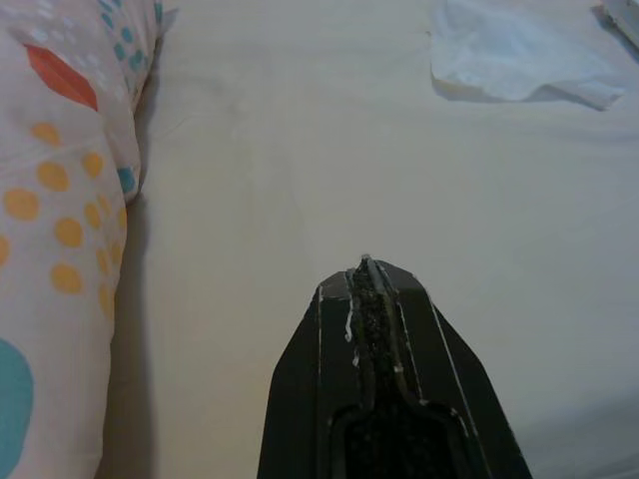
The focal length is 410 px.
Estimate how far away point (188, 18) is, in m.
0.549
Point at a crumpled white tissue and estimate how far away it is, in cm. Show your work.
Location: (514, 50)
Edges: (432, 47), (603, 59)
Size in the image = √((603 - 432)² + (59 - 47)²) = 171 px
True size ≈ 12.0 cm
Distance from the camera = focal length × true size / size in the image = 410 × 12.0 / 171 = 28.8 cm
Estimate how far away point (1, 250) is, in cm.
15.3
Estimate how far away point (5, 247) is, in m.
0.154
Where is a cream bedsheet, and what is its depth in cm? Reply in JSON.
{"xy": [300, 179], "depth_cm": 28.3}
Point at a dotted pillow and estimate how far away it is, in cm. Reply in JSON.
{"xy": [60, 199], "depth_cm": 18.6}
